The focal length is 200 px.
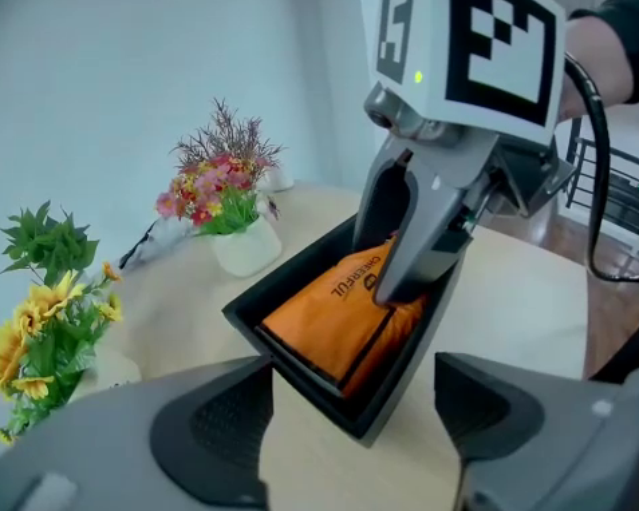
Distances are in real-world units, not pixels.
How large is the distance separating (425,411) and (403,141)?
8.50 inches

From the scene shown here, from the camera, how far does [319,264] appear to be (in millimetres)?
205

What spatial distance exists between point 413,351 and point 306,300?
3.27 inches

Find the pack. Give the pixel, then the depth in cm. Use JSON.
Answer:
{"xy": [328, 317], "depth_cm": 13.6}

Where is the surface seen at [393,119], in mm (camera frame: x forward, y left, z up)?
(113, -45, 91)

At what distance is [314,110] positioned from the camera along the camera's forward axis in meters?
0.884

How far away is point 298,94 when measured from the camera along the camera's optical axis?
81.1 centimetres

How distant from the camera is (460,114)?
0.061 metres

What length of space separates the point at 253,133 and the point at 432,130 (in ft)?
1.681

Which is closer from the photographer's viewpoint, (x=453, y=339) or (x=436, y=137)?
(x=436, y=137)

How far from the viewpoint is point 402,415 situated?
0.131 m

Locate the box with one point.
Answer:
(328, 397)

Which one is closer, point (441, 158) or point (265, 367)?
point (265, 367)

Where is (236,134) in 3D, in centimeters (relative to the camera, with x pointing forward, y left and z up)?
(44.0, 20.5, 28.7)

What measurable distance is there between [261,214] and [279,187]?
0.434 metres

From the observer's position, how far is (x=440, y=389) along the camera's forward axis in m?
0.055

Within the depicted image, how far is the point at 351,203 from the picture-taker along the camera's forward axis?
515mm

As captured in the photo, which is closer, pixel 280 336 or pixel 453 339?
pixel 280 336

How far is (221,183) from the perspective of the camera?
24.0 cm
